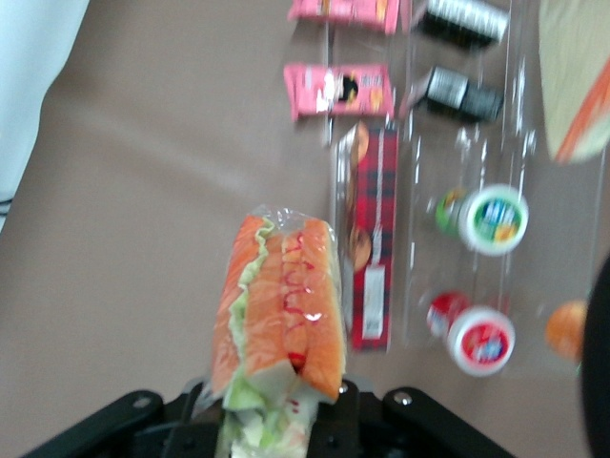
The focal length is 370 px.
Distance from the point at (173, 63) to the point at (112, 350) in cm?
40 centimeters
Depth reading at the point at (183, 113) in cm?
47 centimeters
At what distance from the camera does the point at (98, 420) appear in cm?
9 centimeters
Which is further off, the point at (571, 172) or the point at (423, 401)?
the point at (571, 172)
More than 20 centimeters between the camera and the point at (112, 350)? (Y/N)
Y
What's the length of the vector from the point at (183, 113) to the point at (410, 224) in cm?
32 centimeters
